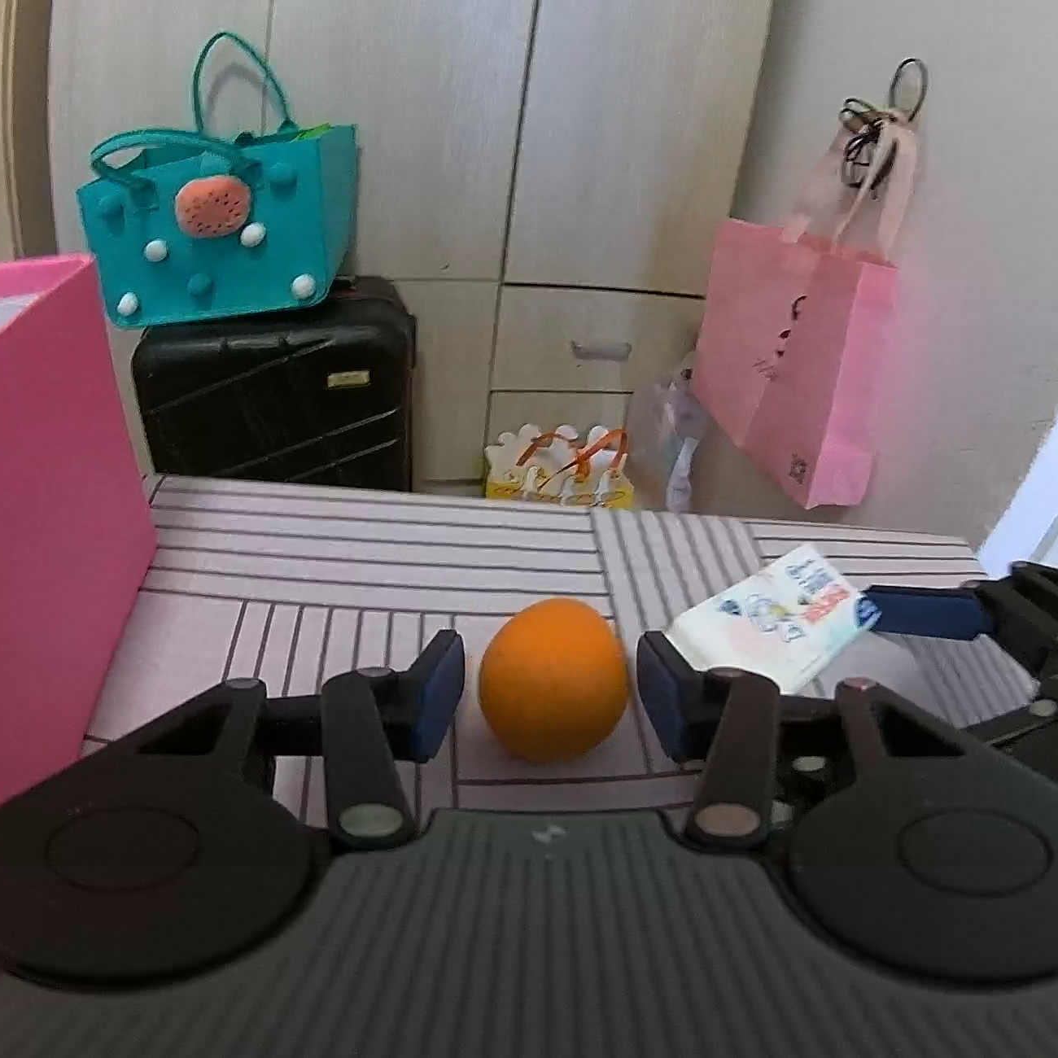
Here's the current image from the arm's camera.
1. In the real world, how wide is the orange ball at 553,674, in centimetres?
3.9 centimetres
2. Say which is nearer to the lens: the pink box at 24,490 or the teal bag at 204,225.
the pink box
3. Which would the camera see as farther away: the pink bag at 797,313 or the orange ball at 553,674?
the pink bag
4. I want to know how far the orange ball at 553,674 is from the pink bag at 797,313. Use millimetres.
592 millimetres
